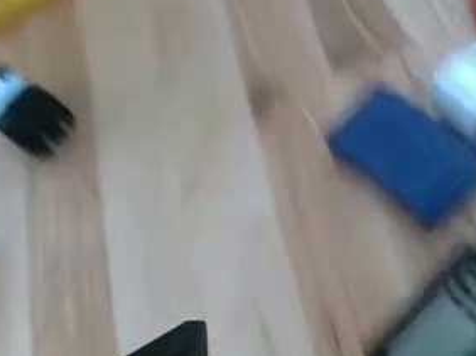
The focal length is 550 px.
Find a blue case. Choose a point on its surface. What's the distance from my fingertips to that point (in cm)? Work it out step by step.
Where the fingertips would meet: pixel (356, 347), depth ≈ 10.9 cm
Blue case: pixel (405, 151), depth ≈ 22.1 cm
Ahead = object depth − fingertip depth = 22.1 − 10.9 = 11.2 cm
Right of the fingertips ≈ 3.1 cm
Down from the fingertips ≈ -6.0 cm
Distance = √(ahead² + right² + down²) = √(11.2² + 3.1² + (-6.0)²) = 13.1 cm
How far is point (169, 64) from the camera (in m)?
0.301
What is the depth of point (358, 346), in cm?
21.5
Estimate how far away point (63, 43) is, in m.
0.335
